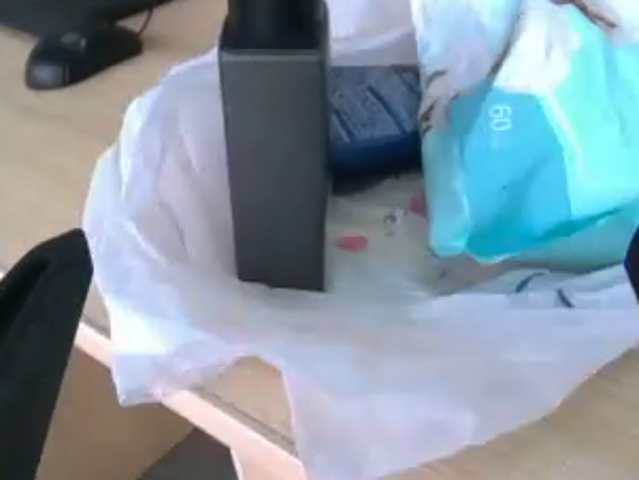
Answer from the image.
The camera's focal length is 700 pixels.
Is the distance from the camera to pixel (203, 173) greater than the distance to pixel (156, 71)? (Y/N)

N.

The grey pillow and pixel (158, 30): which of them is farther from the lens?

The camera can't see the grey pillow from here.

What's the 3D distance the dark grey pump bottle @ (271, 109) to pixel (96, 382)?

Around 45.9 inches.

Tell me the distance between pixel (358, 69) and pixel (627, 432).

Around 8.7 inches.

